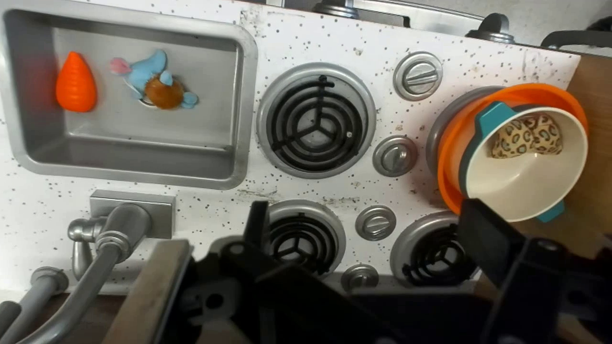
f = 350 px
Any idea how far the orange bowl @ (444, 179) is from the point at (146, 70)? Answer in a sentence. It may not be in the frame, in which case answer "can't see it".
From the orange bowl @ (444, 179) to the point at (146, 70) it is 14.7 in.

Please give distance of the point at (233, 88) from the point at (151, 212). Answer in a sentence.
Going straight from the point at (233, 88) to the point at (151, 212) covers 7.5 in.

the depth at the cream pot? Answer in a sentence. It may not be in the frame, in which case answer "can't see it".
The distance between the lens and the cream pot is 15.7 in.

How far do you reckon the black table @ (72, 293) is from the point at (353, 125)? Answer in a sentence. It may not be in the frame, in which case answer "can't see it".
can't see it

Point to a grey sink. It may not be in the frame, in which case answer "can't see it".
(144, 175)

